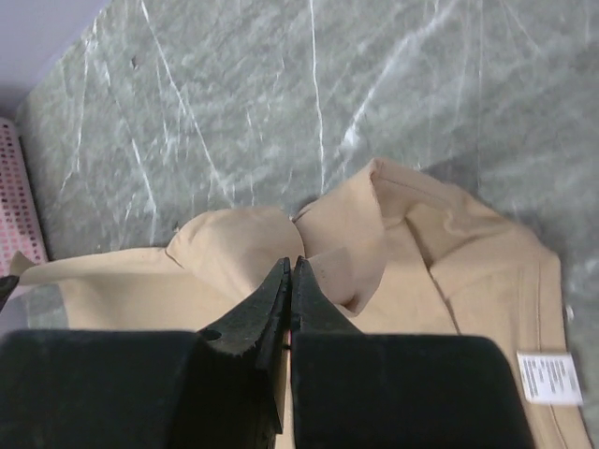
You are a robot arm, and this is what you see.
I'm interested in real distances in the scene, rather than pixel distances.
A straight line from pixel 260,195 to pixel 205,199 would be 0.075 m long.
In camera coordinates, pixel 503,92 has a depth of 0.228 m.
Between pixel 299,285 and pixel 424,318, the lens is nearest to pixel 299,285.
